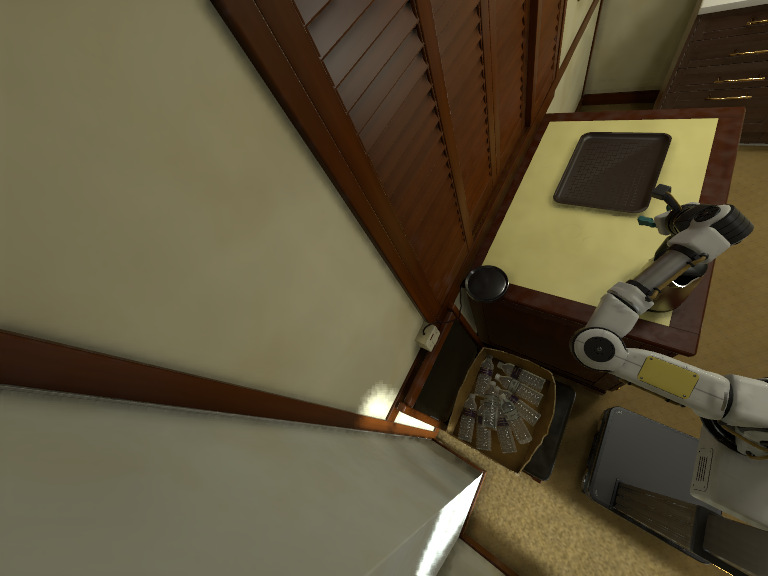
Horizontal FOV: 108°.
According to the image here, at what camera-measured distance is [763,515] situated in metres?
0.493

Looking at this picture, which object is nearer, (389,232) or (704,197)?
(389,232)

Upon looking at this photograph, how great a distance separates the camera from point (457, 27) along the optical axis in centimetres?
75.3

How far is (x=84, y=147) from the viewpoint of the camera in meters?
0.271

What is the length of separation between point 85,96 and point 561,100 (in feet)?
8.256

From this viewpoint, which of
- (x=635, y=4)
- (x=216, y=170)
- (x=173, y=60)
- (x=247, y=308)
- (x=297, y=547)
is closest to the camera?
(x=297, y=547)

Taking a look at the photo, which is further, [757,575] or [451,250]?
[451,250]

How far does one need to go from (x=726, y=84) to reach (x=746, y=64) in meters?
0.111

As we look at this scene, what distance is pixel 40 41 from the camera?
23.5 centimetres

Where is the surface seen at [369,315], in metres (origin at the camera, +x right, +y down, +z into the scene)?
(-0.040, 0.075, 0.768)

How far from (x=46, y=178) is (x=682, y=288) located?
129.7cm

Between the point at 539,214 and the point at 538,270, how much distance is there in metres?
0.293

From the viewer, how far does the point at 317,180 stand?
0.501m

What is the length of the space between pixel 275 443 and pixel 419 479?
0.460 meters

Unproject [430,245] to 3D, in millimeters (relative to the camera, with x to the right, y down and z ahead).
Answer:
(154, -141, 928)

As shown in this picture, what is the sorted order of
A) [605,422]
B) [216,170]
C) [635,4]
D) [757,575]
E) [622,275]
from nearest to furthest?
[216,170] < [757,575] < [622,275] < [605,422] < [635,4]

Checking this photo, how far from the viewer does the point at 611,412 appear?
1354 mm

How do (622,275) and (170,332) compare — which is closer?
(170,332)

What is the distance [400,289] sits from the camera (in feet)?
2.846

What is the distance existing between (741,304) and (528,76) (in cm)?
171.7

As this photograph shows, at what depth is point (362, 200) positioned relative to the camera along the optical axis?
58.4cm

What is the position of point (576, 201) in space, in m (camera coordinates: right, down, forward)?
(0.839, -0.377, 1.221)

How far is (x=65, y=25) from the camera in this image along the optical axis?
243mm
